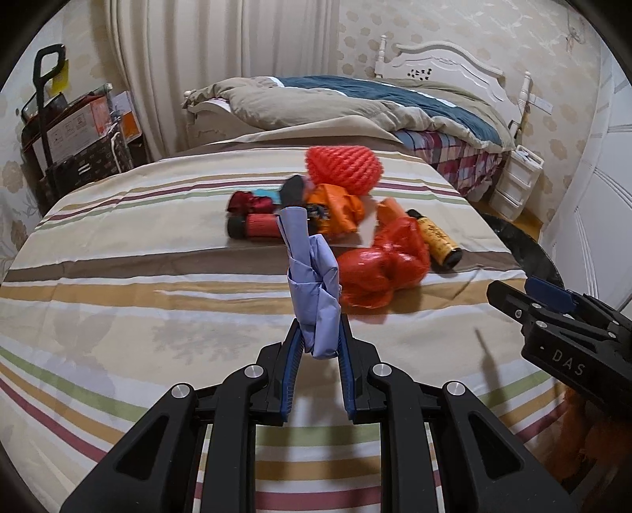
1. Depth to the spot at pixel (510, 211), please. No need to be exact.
The estimated depth of the spot at pixel (510, 211) from the camera is 1401 mm.
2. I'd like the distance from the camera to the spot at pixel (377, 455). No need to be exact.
Seen from the camera, the spot at pixel (377, 455) lies at a depth of 99 mm.
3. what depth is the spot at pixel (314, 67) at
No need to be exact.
The distance from the camera to the spot at pixel (314, 67) is 1767 mm.
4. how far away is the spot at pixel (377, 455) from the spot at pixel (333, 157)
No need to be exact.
In the real scene, the spot at pixel (333, 157) and the spot at pixel (377, 455) are separated by 239 mm, point to point.
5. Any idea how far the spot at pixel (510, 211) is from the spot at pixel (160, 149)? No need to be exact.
The spot at pixel (510, 211) and the spot at pixel (160, 149) are 2748 mm apart.
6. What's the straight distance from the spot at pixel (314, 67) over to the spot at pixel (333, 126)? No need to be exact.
Measured in 3D, the distance from the spot at pixel (314, 67) to the spot at pixel (333, 126) is 2184 mm.
